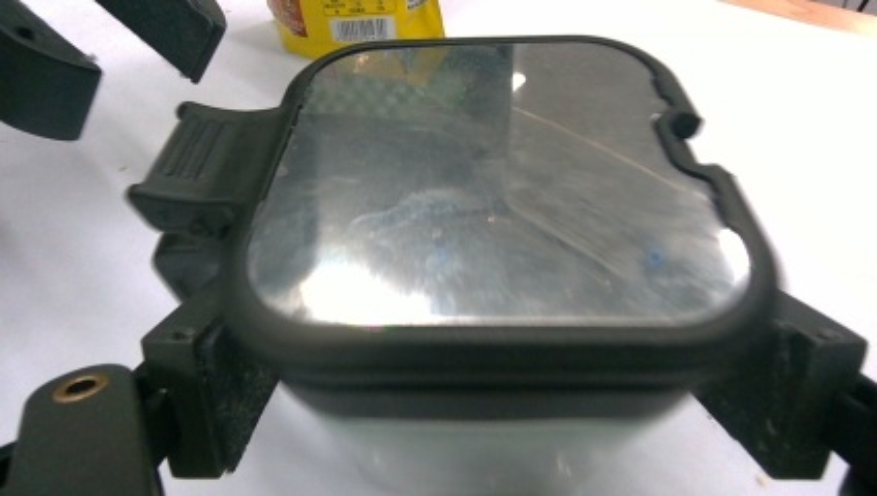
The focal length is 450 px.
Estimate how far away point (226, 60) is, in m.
0.26
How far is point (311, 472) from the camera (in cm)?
12.6
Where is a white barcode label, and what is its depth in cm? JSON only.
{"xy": [373, 27], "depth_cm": 23.4}
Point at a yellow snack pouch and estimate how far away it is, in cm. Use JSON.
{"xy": [321, 25], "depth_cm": 23.8}
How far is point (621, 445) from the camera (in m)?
0.13
